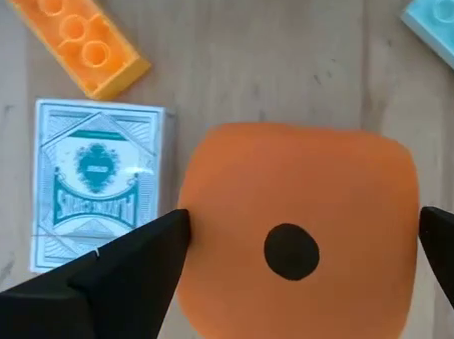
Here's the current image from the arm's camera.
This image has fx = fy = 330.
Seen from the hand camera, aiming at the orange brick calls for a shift up.
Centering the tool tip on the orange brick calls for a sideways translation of 10.5 centimeters to the left.
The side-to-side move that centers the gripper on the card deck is 9.8 centimeters to the left.
